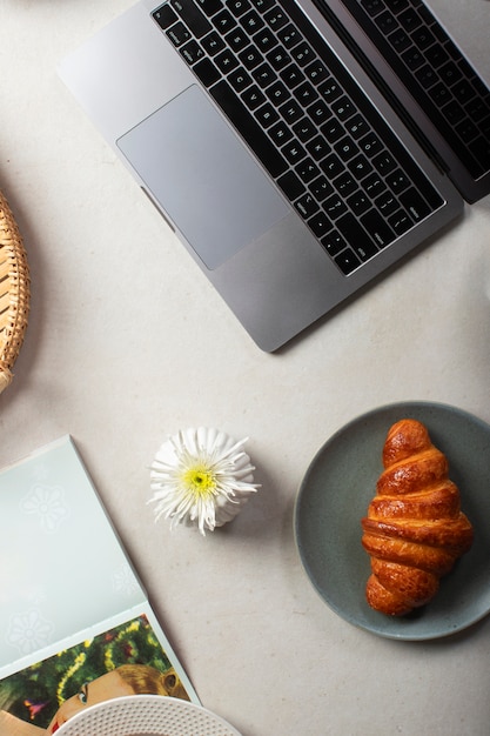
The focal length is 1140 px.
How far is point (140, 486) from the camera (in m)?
0.985
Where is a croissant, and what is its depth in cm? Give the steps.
Location: (411, 522)
Edges: (404, 614), (421, 423)
Size in the image = √((421 - 404)² + (614 - 423)²) = 192 px
Actual size ≈ 15.5 cm
Distance from the camera = focal length × actual size / size in the image = 1140 × 15.5 / 192 = 92.0 cm
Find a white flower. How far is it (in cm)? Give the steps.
Location: (201, 479)
Edges: (148, 502), (249, 459)
Size in the image = √((249 - 148)² + (502 - 459)²) = 110 px
Actual size ≈ 9.0 cm
Distance from the camera = focal length × actual size / size in the image = 1140 × 9.0 / 110 = 93.3 cm
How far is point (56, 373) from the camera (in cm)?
98.8
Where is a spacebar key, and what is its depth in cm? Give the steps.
Location: (248, 128)
Edges: (215, 85), (282, 173)
Size in the image = √((282 - 215)² + (173 - 85)²) = 111 px
Actual size ≈ 9.2 cm
Distance from the camera = focal length × actual size / size in the image = 1140 × 9.2 / 111 = 94.5 cm
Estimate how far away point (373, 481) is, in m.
0.972
